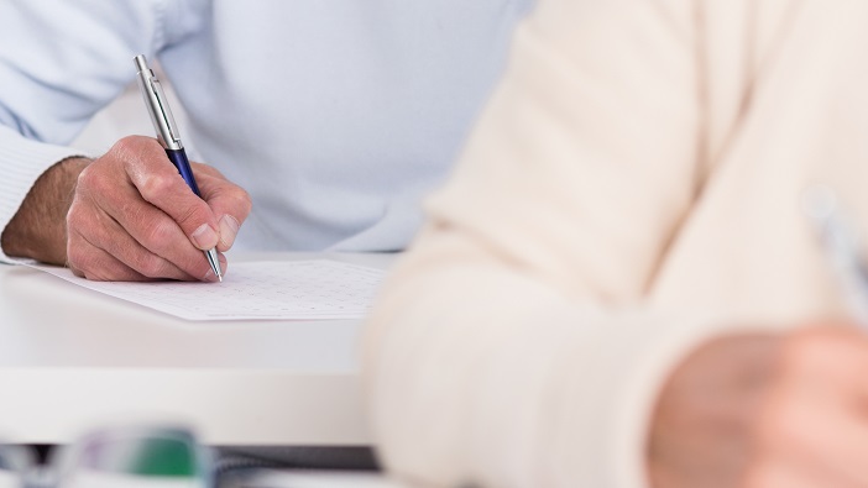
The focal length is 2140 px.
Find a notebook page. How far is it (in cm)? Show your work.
Pixel: (256, 293)
Edge pixels: (40, 268), (381, 283)
Apparent size = √((381 − 40)² + (283 − 268)²) = 341 px
True size ≈ 18.5 cm
Depth = focal length × true size / apparent size = 2140 × 18.5 / 341 = 116.1 cm
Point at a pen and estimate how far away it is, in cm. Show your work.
Pixel: (171, 138)
Edge pixels: (141, 56), (220, 278)
Apparent size = √((220 − 141)² + (278 − 56)²) = 236 px
True size ≈ 13.7 cm
Depth = focal length × true size / apparent size = 2140 × 13.7 / 236 = 124.2 cm
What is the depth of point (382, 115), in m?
1.479
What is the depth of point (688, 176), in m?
0.870
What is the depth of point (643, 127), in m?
0.850
